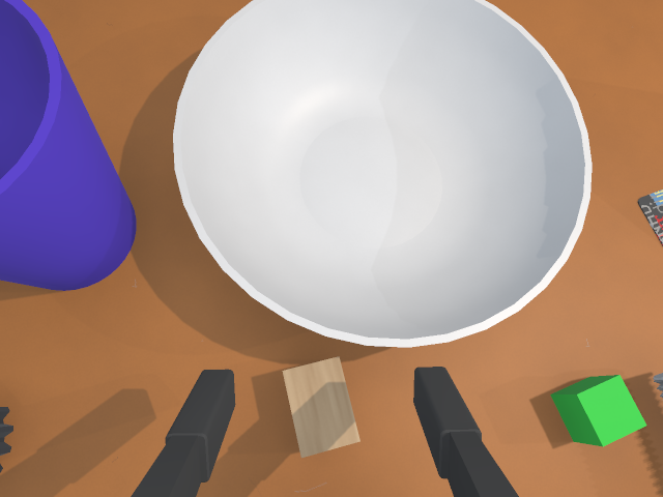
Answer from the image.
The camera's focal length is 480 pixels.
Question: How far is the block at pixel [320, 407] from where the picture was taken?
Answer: Depth: 19.1 cm.

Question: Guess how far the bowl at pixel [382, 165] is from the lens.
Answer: The depth is 24.3 cm.

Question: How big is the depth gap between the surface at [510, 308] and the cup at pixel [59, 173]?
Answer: I'd say 4.4 cm.

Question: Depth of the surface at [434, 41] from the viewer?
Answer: It's 24.0 cm away.

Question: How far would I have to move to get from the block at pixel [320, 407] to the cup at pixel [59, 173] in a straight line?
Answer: Estimated: 12.3 cm.

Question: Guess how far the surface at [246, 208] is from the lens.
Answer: About 21.6 cm from the camera.

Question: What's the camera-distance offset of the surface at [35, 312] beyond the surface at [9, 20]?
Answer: Roughly 7.0 cm.

